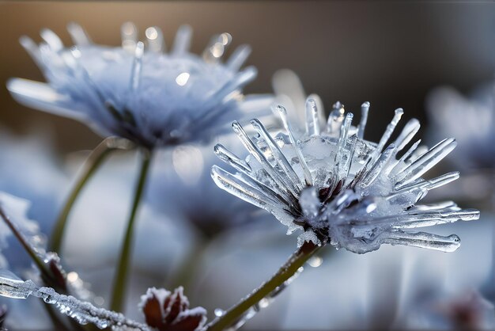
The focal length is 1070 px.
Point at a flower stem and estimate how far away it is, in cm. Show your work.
Position in the image: (129, 237)
Endpoints: (115, 310), (146, 150)
Size in the image = √((146 - 115)² + (310 - 150)²) = 163 px
Actual size ≈ 2.4 cm
Distance = focal length · actual size / size in the image = 1070 · 2.4 / 163 = 15.8 cm
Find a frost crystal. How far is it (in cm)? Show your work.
Position in the image: (342, 181)
Endpoints: (217, 153), (477, 212)
Size in the image = √((477 - 217)² + (212 - 153)²) = 267 px
Actual size ≈ 3.3 cm
Distance = focal length · actual size / size in the image = 1070 · 3.3 / 267 = 13.2 cm
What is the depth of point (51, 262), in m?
0.141
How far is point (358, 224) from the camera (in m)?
0.126
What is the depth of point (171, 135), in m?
0.161
